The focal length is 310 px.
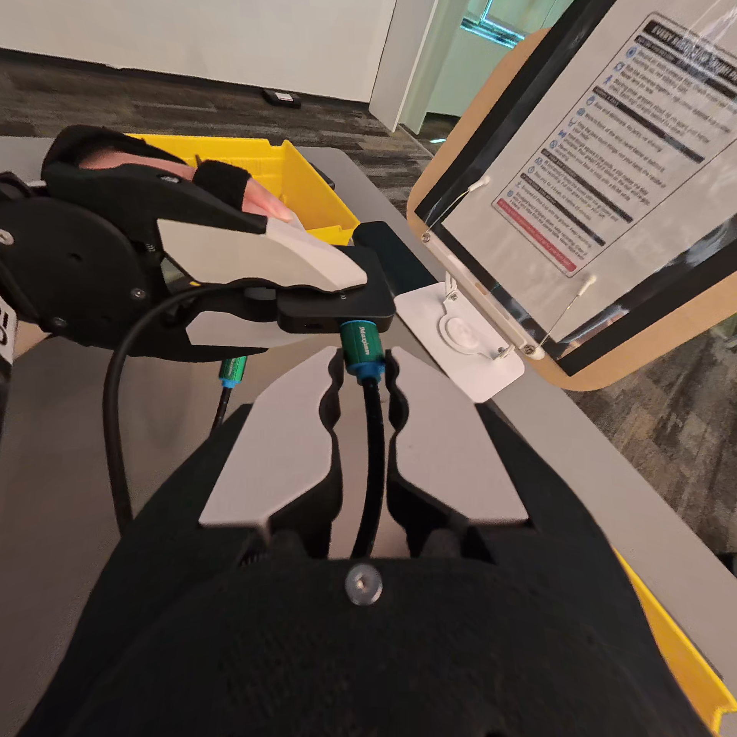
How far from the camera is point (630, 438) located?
1.66m

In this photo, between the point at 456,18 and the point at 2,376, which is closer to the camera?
the point at 2,376

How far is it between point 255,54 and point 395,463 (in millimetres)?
3288

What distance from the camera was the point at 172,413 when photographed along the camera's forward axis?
32.4 cm

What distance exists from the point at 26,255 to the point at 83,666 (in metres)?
0.14

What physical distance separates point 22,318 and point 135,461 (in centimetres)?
20.1

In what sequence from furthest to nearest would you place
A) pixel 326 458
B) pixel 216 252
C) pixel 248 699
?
pixel 216 252
pixel 326 458
pixel 248 699

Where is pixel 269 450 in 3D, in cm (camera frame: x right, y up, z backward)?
(-2.5, -2.1, -7.9)

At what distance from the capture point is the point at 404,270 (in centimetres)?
58.4

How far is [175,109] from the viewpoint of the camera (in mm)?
1977

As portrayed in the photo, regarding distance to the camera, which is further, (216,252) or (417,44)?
(417,44)

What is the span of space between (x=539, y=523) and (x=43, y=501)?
36.8 cm

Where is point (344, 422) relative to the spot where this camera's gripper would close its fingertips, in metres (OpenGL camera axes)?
(-0.029, -0.073, -0.236)

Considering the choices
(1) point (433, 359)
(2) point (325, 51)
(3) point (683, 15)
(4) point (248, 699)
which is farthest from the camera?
(2) point (325, 51)

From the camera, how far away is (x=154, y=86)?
203.1 cm

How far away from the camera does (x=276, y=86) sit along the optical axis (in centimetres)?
248.9

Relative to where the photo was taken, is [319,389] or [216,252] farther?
[216,252]

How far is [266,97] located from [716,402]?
4.00 meters

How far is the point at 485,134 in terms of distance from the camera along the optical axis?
1.177ft

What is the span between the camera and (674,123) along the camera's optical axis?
0.27m

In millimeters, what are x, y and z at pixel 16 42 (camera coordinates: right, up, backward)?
(-1880, 1738, -1650)

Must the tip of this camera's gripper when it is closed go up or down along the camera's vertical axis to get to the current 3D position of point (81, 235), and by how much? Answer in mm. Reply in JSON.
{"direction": "up", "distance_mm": 43}

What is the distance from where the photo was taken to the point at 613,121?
0.29m

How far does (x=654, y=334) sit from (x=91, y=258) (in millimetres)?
422

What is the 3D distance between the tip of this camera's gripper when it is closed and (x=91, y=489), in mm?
293

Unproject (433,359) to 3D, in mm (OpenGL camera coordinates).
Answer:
(103, 14, -488)

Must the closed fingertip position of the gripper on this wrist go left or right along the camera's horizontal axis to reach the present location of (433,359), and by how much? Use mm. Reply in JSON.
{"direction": "right", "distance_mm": 104}
